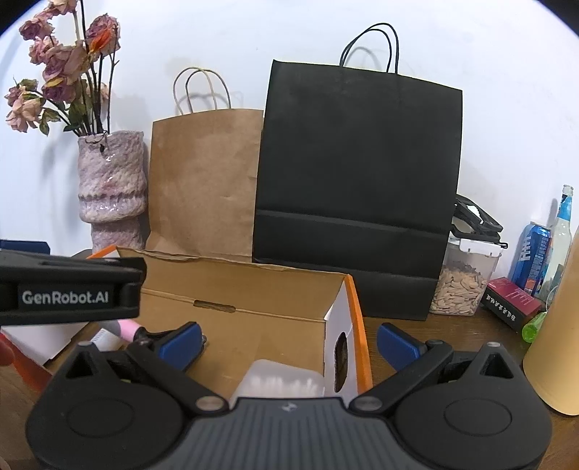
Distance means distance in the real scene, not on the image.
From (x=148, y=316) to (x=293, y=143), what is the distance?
0.277m

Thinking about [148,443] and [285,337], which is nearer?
[148,443]

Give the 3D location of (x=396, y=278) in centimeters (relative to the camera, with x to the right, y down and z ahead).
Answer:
(13.7, 2.2, 33.1)

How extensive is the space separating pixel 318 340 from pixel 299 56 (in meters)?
0.420

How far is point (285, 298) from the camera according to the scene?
12.74 inches

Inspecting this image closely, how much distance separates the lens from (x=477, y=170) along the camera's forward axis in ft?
1.205

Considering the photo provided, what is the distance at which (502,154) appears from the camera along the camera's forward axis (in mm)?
347

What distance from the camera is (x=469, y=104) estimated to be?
0.326m

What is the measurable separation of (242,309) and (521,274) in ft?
1.707

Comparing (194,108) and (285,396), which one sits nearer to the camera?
(285,396)

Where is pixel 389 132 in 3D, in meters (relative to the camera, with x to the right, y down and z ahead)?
(0.116, -0.152, 0.277)

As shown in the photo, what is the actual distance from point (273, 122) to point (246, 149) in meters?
0.073

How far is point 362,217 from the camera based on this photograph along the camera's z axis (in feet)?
1.033

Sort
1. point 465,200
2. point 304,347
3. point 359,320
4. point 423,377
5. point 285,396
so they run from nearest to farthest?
point 423,377
point 285,396
point 359,320
point 304,347
point 465,200

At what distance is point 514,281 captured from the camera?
1.320 feet

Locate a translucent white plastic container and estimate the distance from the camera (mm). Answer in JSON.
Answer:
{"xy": [280, 380], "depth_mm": 190}

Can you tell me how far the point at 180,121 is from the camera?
0.357m

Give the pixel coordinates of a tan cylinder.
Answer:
[558, 344]

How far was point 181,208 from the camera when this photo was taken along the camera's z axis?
38.4cm

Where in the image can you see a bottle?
(560,235)

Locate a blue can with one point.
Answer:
[533,259]
